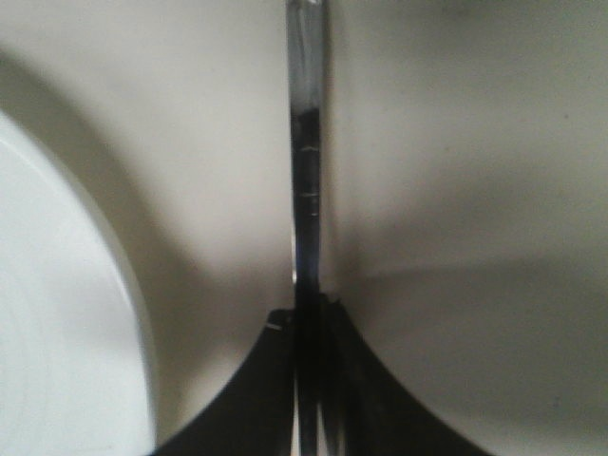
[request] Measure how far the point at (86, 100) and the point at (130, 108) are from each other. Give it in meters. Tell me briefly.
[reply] Measured in 3D, the distance from the point at (86, 100) to the point at (130, 108) is 0.012 meters.
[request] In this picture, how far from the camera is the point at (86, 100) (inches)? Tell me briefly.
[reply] The distance from the camera to the point at (86, 100) is 4.8 inches.
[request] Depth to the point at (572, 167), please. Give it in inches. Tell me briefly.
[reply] From the lens, the point at (572, 167) is about 4.4 inches away.
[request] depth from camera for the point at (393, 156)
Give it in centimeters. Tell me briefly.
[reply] In this image, the depth of the point at (393, 156) is roughly 11.7 centimeters.
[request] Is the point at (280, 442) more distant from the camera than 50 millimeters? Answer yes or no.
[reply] yes
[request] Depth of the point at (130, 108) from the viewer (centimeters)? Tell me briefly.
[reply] Relative to the camera, the point at (130, 108) sits at a depth of 12.2 centimeters.
